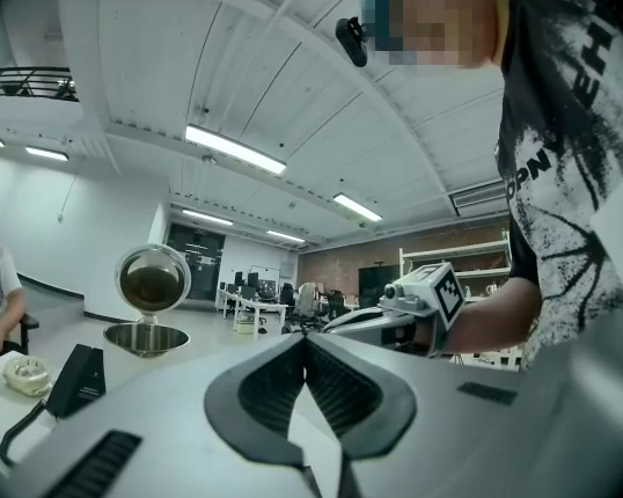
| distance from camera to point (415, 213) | 3.58 m |
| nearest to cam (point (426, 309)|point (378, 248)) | point (426, 309) |
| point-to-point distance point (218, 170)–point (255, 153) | 1.37 m |
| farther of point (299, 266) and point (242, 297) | point (299, 266) |
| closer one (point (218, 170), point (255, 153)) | point (255, 153) |
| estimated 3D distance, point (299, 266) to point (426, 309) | 5.70 m |
